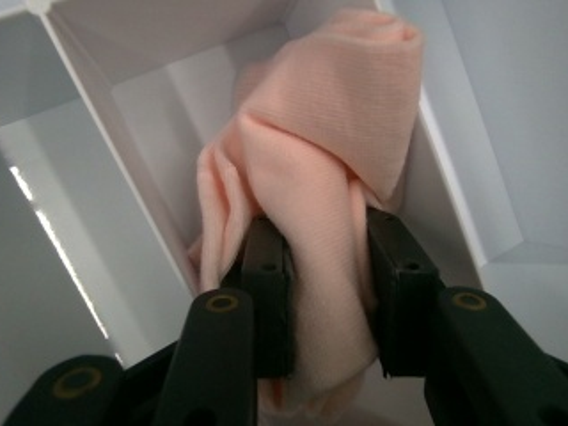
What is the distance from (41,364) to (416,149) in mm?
120

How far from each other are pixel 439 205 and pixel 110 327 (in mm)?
100

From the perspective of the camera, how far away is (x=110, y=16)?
0.076 metres

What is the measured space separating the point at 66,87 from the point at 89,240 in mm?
43

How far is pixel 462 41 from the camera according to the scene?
0.442ft

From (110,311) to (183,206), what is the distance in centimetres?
3.9

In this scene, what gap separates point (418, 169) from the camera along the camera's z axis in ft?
0.280

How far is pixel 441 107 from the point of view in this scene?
13.8cm

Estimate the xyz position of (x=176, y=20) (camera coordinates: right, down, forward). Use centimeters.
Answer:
(-2.5, -4.5, 9.0)

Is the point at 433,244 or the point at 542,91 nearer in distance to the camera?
the point at 433,244

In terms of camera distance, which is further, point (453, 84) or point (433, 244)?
point (453, 84)

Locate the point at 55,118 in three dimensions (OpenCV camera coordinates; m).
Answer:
(-0.065, -0.027, 0.110)

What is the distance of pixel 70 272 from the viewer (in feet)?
0.373

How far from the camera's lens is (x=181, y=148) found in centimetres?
11.8

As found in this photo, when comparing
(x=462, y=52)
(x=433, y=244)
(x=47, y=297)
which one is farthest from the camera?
(x=462, y=52)

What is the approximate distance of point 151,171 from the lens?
11.6 cm

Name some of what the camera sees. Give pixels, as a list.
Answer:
- pale pink cloth [334,151]

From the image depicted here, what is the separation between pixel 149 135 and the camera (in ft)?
0.379
